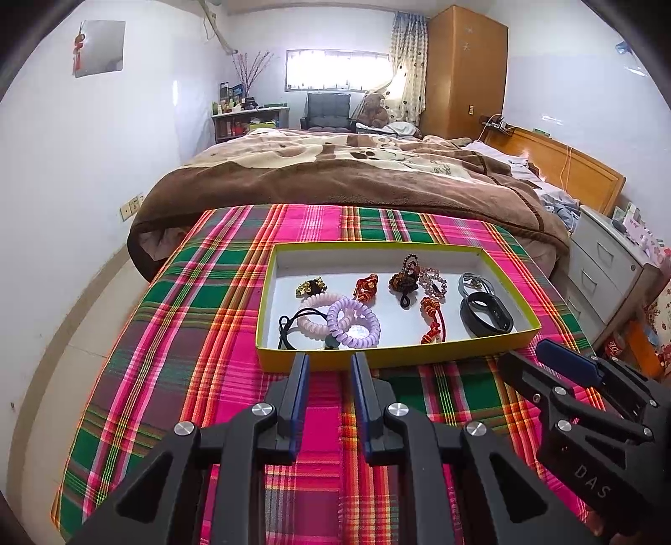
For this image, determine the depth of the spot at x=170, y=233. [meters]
0.765 m
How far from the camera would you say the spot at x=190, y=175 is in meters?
0.695 m
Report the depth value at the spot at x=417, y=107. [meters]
2.161 m
